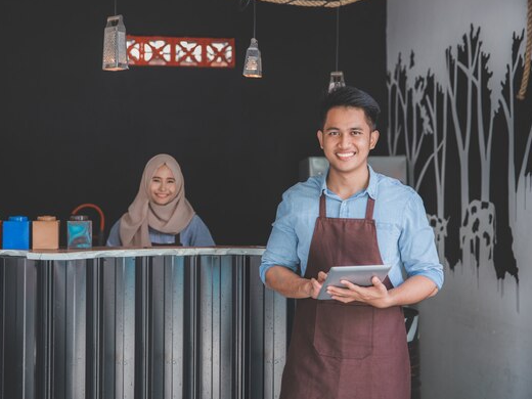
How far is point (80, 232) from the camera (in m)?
3.334
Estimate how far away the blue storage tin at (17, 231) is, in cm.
323.6
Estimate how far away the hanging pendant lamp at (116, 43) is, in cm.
356.8
